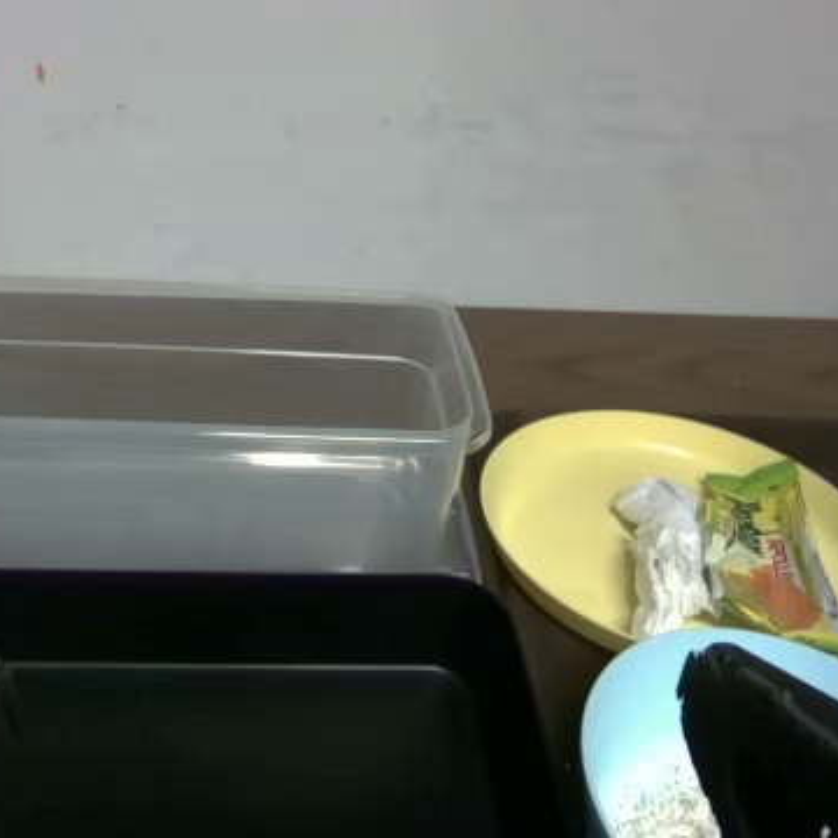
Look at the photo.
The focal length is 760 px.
How far do I shift left or right to line up with the shallow black tray seen at (254, 706)?
[A] 33 mm left
[B] 33 mm right
[A]
How far sideways must you move the gripper to be aligned with the yellow plate seen at (559, 466)?
[A] 116 mm left
[B] 116 mm right
[B]
In the gripper's frame of reference, is the shallow black tray seen at (254, 706) up or down from the jaws' axis, and how much?
[A] 147 mm down
[B] 147 mm up
[A]
How deep is the yellow plate seen at (559, 466) relative to the fingertips, in the gripper's pointing direction?
[A] 71 mm
[B] 35 mm
[C] 287 mm
[D] 143 mm
[C]
Looking at this photo, what's the depth of the shallow black tray seen at (254, 706)?
[A] 281 mm
[B] 89 mm
[C] 158 mm
[A]
